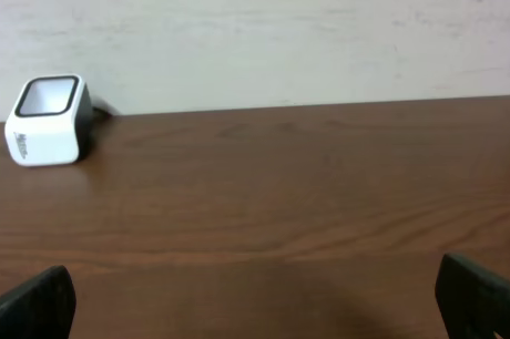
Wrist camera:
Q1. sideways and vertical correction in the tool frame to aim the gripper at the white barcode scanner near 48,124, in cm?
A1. Left 24cm and down 7cm

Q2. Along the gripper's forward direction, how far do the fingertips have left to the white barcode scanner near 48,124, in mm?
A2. About 342mm

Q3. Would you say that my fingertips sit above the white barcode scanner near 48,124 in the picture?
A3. No

